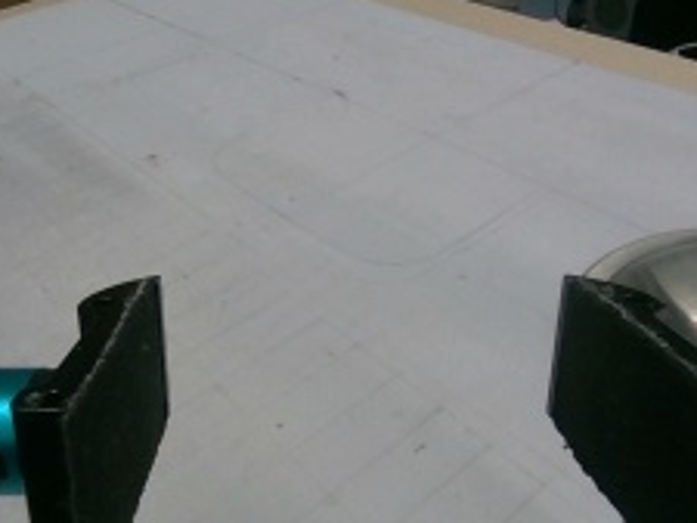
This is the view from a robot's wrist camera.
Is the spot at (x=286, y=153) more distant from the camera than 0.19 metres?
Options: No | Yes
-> Yes
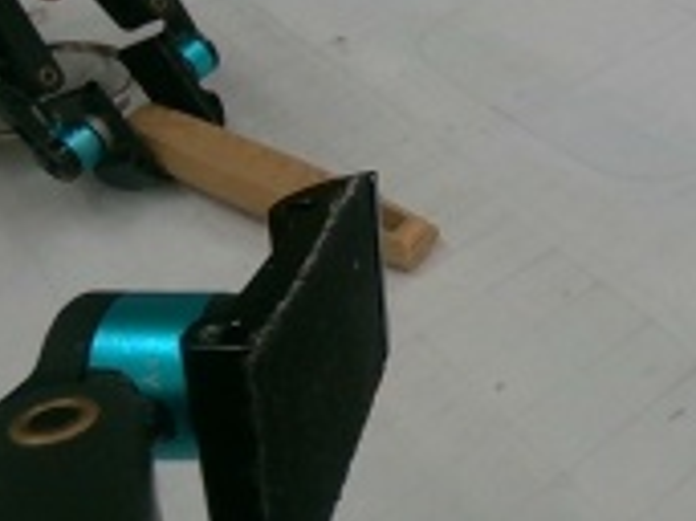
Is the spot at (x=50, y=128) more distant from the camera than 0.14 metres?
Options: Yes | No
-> Yes
